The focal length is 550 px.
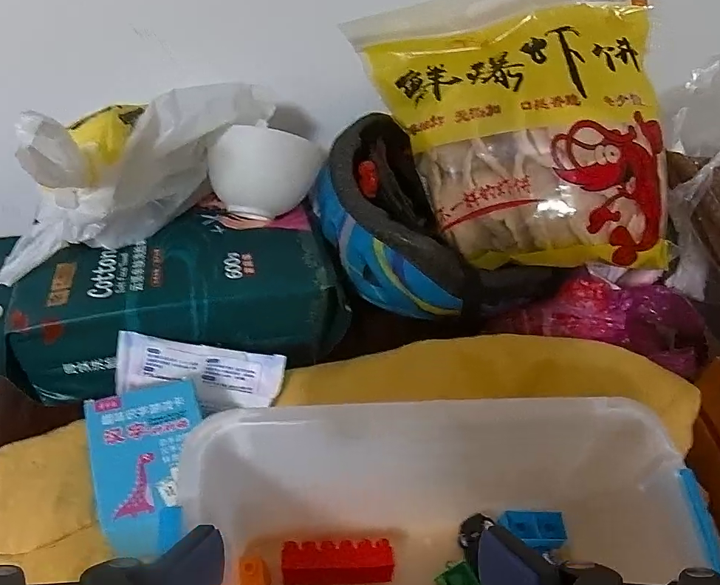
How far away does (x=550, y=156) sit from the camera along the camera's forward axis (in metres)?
0.43

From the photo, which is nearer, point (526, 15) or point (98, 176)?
point (98, 176)

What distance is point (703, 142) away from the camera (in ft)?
1.51

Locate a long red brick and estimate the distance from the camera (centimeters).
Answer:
(338, 560), 32.7 centimeters

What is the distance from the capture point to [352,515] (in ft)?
1.11

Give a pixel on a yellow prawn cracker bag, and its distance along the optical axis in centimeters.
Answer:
(528, 131), 43.7 centimeters

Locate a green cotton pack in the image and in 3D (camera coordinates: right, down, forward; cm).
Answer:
(174, 300), at (-13.8, 0.2, 39.8)

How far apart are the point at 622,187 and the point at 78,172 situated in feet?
1.33

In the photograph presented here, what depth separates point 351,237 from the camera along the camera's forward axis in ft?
1.46

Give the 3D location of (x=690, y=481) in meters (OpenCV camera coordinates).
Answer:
(0.188, 0.096, 0.256)

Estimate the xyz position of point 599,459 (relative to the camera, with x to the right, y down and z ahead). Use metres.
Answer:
(0.154, 0.100, 0.317)

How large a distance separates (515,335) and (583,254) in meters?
0.10

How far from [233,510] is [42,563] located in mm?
153

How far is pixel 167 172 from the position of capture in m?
0.41

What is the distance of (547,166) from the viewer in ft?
1.43

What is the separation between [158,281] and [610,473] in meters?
0.35

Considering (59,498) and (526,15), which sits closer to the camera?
(59,498)

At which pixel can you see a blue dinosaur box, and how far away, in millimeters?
(140,470), 315 millimeters

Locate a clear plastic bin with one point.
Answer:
(424, 433)

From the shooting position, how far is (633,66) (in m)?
0.42

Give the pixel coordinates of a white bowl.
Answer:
[262,171]

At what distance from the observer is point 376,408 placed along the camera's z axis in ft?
0.91

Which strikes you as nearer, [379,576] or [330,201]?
[379,576]
